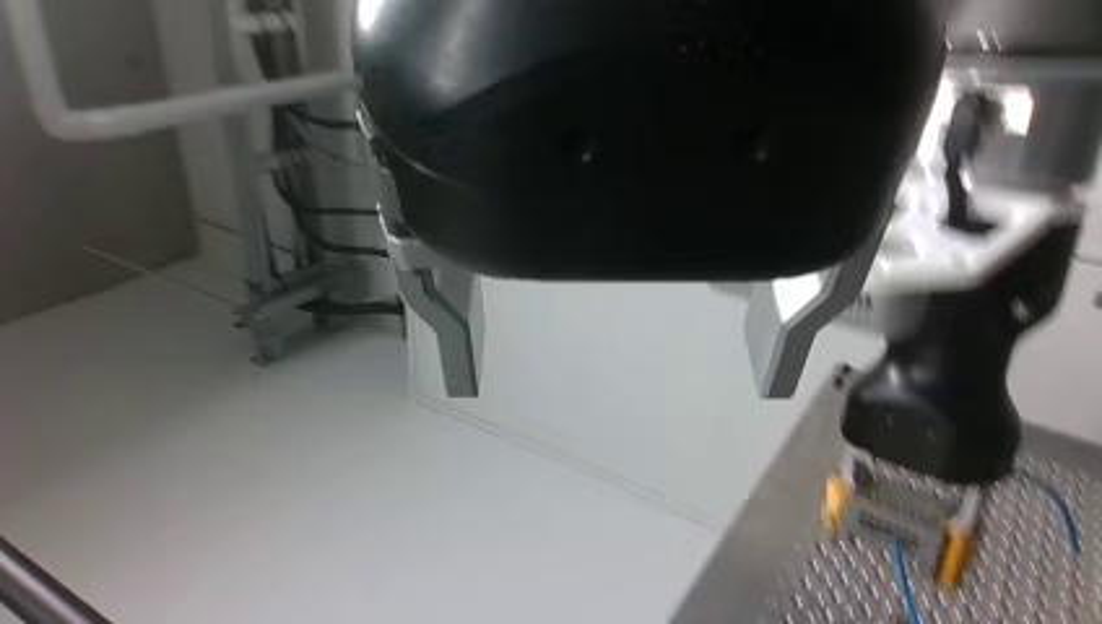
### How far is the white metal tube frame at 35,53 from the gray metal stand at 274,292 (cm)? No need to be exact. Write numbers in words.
Seventy-six centimetres.

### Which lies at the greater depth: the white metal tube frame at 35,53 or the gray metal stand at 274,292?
The gray metal stand.

